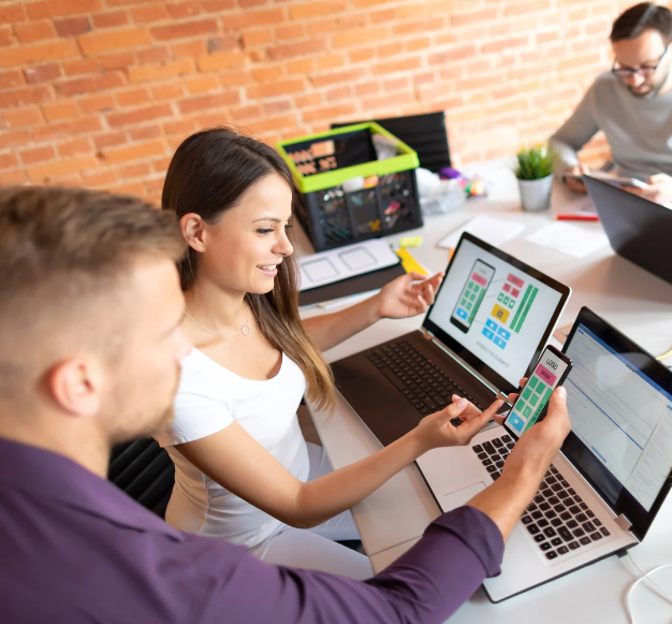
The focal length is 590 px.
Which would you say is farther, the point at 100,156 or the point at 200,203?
the point at 100,156

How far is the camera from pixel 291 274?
4.49ft

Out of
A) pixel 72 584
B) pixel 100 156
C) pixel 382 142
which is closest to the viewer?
pixel 72 584

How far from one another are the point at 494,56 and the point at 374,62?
65cm

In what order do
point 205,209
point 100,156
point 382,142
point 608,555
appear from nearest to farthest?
point 608,555 → point 205,209 → point 382,142 → point 100,156

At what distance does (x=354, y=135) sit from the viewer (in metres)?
2.14

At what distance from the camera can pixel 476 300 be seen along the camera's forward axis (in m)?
1.28

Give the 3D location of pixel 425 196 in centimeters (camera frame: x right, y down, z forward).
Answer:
(32, -41, 209)

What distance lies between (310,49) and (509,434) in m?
2.34

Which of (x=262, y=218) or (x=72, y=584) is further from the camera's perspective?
(x=262, y=218)

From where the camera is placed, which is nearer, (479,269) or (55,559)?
(55,559)

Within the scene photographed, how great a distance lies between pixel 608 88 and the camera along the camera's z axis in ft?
6.95

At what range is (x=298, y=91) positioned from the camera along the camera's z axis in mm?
2906

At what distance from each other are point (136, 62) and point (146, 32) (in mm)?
136

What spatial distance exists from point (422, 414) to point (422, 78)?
2320 mm

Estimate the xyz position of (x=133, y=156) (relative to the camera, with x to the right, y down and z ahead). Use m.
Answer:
(-0.97, -0.75, 2.85)

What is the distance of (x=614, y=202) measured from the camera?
56.8 inches

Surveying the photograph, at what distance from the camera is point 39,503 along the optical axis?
1.83 feet

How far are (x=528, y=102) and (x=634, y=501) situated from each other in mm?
2858

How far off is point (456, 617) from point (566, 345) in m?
0.46

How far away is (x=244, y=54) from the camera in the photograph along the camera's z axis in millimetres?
2758

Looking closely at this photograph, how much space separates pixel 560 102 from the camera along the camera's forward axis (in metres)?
3.28

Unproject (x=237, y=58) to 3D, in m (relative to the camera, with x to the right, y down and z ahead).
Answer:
(-0.46, -1.18, 2.76)
